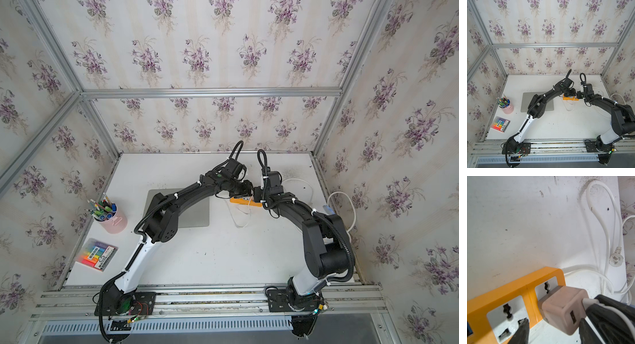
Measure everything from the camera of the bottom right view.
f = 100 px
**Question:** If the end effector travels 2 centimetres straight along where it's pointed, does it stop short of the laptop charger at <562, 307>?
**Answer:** nope

